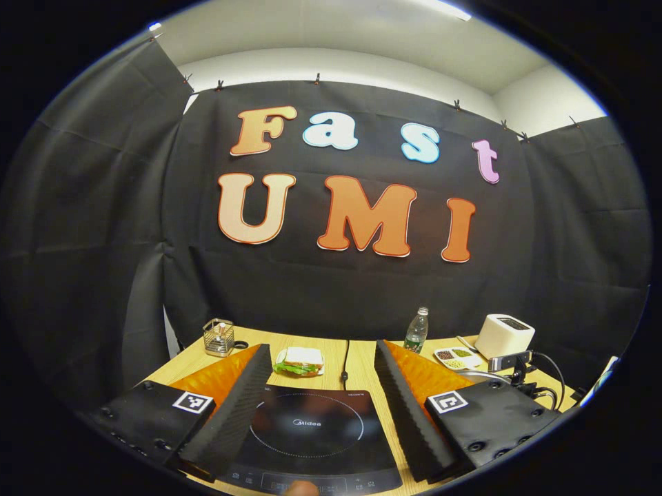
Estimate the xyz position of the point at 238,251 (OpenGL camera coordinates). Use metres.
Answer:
(-0.376, -0.017, -0.847)

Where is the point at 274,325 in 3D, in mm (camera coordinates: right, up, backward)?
(-240, -378, -868)

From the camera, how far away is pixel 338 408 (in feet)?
1.193

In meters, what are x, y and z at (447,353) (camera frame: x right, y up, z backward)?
(0.430, -0.431, -0.638)

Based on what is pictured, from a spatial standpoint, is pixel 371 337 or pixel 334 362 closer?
pixel 334 362

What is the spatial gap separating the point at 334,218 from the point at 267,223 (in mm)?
265

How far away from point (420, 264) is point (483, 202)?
468 millimetres

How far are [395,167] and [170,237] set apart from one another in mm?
1011

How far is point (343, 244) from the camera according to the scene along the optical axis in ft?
2.793

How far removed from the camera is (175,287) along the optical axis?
76.3 cm

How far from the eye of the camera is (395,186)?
83.3 cm

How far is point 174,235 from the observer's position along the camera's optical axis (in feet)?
2.530

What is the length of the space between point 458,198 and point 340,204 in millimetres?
528

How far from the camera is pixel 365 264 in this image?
85.1 cm

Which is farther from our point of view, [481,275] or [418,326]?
[481,275]

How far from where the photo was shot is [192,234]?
83.8 cm

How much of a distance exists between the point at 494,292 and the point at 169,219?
156.7 centimetres

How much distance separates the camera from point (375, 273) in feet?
2.799

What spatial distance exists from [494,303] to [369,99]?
4.242 ft

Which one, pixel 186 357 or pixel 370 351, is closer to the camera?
pixel 186 357

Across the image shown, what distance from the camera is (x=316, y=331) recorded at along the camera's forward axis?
871 millimetres
